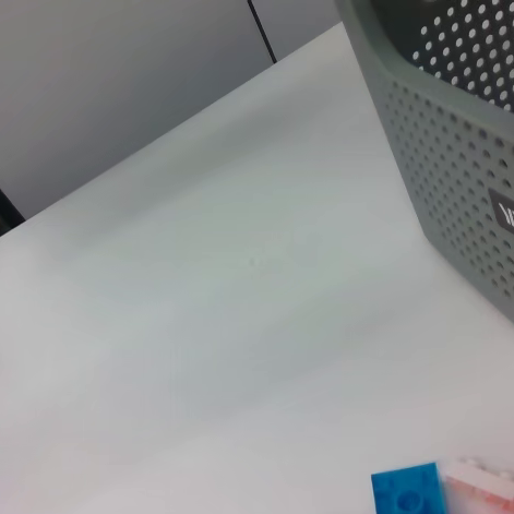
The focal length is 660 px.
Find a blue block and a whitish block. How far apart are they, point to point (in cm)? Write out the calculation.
Blue block: at (409, 497), depth ≈ 31.0 cm
Whitish block: at (469, 479), depth ≈ 30.8 cm
Difference across the image ≈ 2.8 cm
Depth difference = 31.0 − 30.8 = 0.2 cm
Total distance = √(difference across the image² + depth difference²) = √(2.8² + 0.2²) = 2.8 cm
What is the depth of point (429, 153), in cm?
32.5
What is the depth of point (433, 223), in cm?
39.0
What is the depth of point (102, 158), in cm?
89.9
